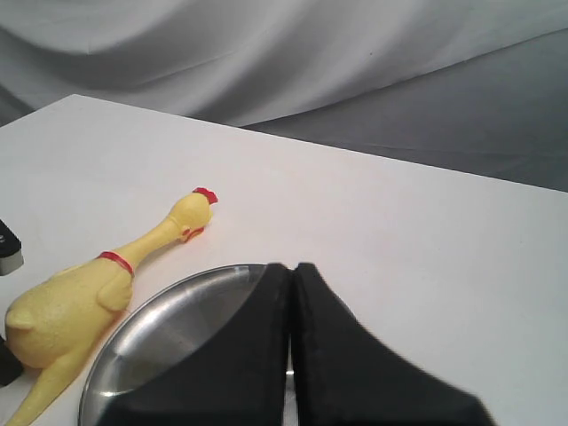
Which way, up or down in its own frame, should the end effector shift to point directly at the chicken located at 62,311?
down
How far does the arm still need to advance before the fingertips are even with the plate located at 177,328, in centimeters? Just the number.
28.7
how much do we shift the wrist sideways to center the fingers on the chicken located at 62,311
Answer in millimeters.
left 204
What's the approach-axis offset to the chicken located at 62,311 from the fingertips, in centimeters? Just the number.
24.8
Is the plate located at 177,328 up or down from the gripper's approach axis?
down
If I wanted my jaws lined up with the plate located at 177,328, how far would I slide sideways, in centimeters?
left 11.0
